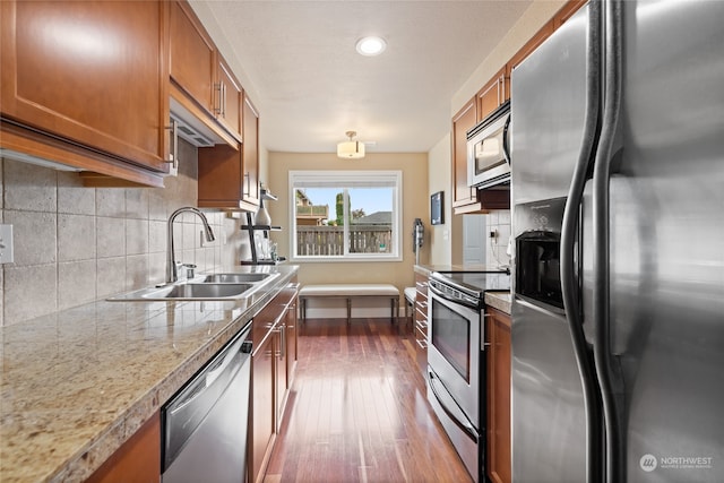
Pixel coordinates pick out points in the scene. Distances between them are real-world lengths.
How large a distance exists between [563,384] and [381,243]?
456cm

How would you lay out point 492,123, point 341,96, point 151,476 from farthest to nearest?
point 341,96, point 492,123, point 151,476

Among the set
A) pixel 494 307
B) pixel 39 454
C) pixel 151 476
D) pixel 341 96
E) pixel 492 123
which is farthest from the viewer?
pixel 341 96

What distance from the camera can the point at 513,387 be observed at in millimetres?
1167

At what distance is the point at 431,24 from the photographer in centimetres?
211

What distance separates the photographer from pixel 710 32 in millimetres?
549

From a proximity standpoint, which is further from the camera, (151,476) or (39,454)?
(151,476)

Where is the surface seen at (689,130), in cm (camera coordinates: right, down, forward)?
(52, -18, 58)

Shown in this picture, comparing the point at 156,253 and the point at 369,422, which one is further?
the point at 369,422

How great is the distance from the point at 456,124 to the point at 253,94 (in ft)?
5.58

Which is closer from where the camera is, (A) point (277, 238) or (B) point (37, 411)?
(B) point (37, 411)

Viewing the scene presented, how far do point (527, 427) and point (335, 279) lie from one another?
4281 mm

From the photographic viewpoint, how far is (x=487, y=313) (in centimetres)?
159

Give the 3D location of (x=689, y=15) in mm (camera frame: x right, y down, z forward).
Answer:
(527, -364, 579)

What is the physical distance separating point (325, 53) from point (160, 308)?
77.4 inches

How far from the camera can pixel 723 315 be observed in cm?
53

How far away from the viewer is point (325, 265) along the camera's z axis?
17.2 ft

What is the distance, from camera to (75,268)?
4.26 feet

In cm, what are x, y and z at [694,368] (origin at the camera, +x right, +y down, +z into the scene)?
(53, 20, 57)

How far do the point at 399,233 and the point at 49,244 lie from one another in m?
4.41

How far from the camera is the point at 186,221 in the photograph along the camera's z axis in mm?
2295

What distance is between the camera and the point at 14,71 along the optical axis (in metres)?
0.72

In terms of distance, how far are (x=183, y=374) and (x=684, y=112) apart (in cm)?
104
